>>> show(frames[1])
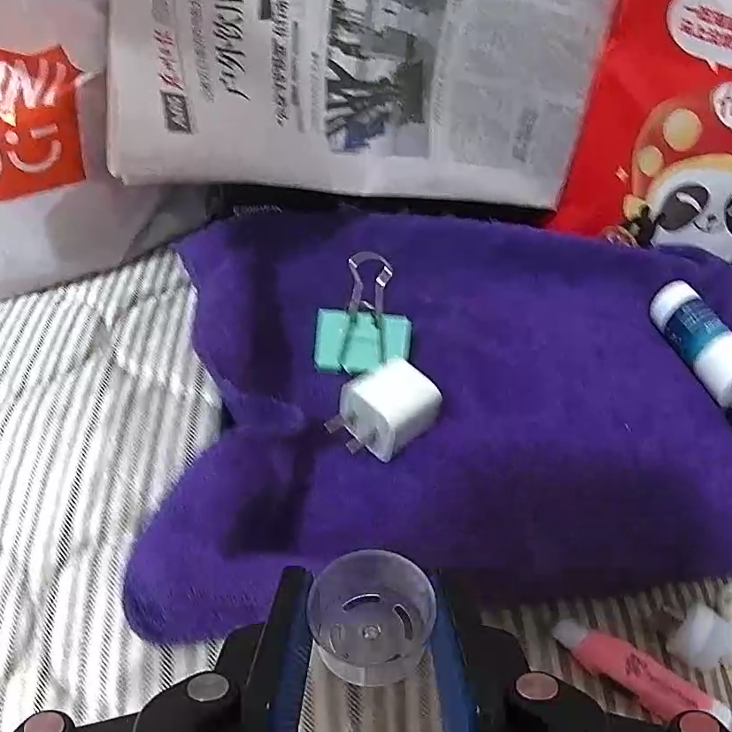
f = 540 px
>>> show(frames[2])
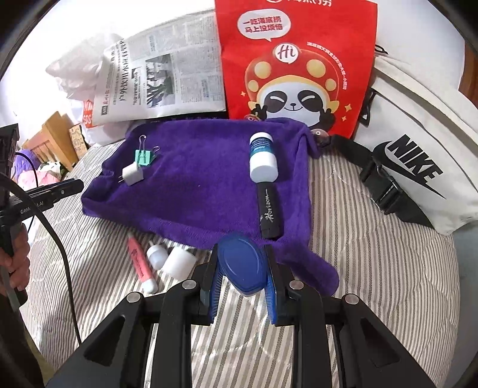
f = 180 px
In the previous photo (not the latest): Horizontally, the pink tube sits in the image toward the right.
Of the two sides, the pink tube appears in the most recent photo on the left.
